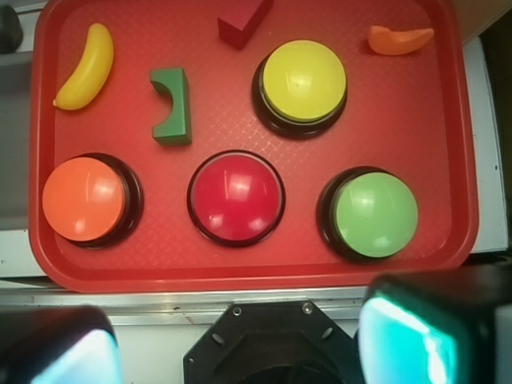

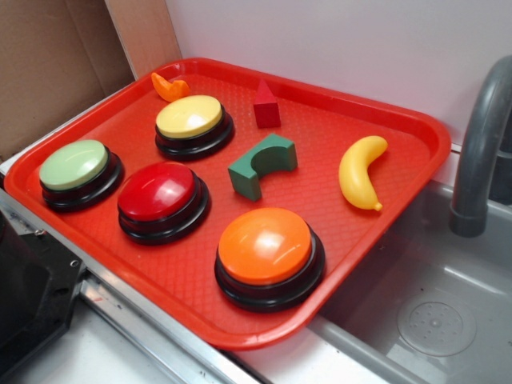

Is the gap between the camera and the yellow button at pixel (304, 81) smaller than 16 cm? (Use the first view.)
no
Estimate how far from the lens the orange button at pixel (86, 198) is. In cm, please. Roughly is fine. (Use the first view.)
27 cm
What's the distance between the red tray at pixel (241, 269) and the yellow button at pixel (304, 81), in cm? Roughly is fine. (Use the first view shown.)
18 cm
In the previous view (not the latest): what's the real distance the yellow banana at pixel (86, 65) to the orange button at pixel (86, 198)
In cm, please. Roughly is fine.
13 cm
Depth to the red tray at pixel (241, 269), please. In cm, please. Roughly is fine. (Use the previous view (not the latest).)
30 cm
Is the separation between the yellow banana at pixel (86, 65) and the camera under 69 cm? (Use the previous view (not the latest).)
yes
